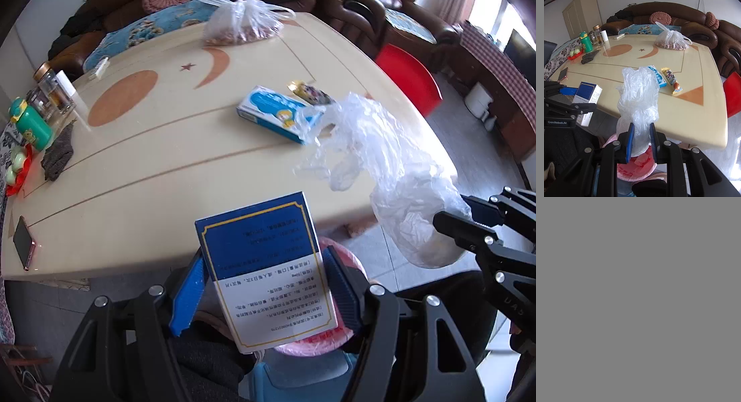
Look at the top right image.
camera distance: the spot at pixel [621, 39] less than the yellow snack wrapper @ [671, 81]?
No.
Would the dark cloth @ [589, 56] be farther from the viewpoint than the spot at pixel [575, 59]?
No.
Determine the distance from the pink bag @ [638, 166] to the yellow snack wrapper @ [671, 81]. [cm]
Straight line: 54.1 cm.
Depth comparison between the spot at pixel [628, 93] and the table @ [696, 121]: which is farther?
The table @ [696, 121] lies farther out.
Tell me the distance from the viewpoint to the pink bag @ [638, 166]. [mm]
About 479 mm from the camera.
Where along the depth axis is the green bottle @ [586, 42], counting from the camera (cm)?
It's 57.7 cm away.
